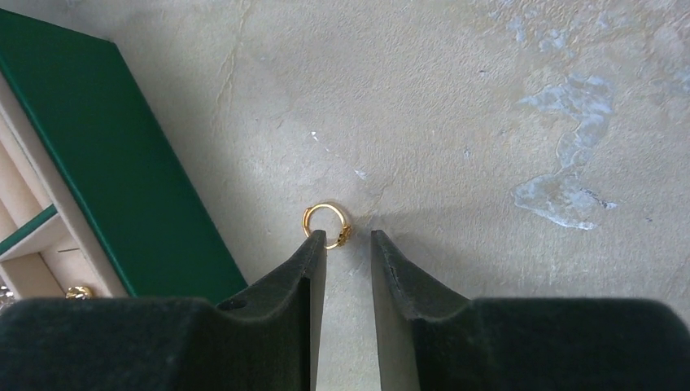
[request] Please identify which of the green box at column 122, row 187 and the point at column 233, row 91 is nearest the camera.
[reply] the green box at column 122, row 187
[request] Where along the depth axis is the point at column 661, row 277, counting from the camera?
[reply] approx. 5.3 inches
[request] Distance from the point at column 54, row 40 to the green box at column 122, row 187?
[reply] approx. 2.7 inches
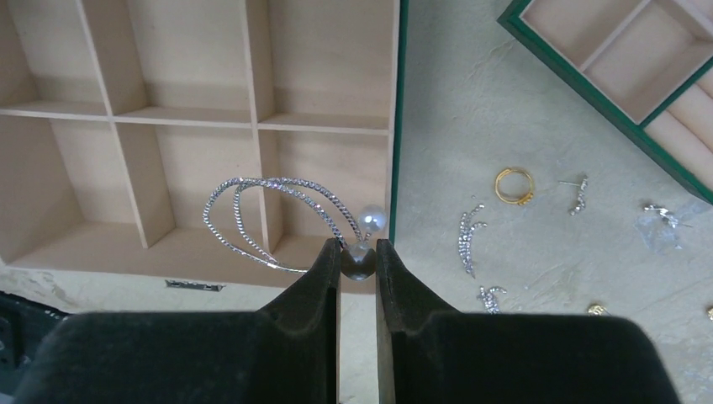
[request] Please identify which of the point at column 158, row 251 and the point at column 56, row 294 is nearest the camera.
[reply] the point at column 158, row 251
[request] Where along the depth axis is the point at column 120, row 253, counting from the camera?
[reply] approx. 8.8 inches
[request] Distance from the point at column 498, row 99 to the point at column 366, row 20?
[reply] approx. 3.3 inches
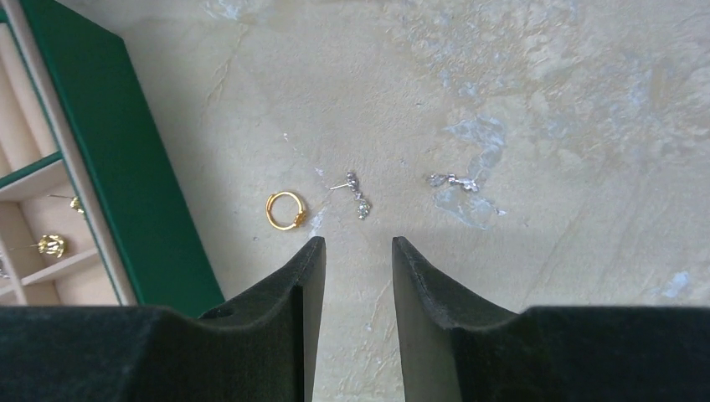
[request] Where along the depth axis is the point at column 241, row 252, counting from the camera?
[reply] approx. 8.1 inches
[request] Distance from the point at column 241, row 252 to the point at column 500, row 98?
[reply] approx. 6.5 inches
